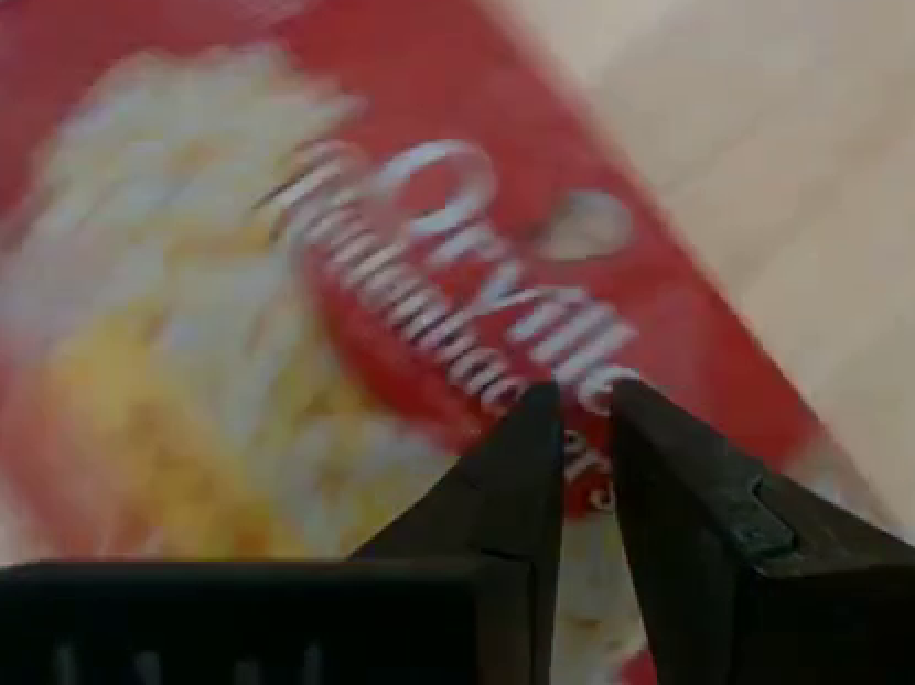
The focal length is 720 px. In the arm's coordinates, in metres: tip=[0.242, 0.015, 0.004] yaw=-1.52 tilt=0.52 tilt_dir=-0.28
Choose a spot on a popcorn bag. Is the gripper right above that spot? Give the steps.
Popcorn bag: pixel (243, 214)
Spot straight below the gripper: (579, 418)
Error right in the picture ≈ -0.053 m
Error up in the picture ≈ 0.032 m
Picture right, in the arm's axes = (cos(yaw), sin(yaw)) = (cos(-1.52), sin(-1.52)) = (0.051, -0.999)
Picture up, in the arm's axes = (-sin(yaw), cos(yaw)) = (0.999, 0.051)
Move = error right · picture right + error up · picture up = -0.053 · (0.051, -0.999) + 0.032 · (0.999, 0.051) = (0.029, 0.055) m
Target = tip + move = (0.242, 0.015) + (0.029, 0.055) = (0.271, 0.070) m
Distance to move = √(0.029² + 0.055²) = 0.062 m
Lined up (within 0.02 m)? 0.062 ≥ 0.02, so no
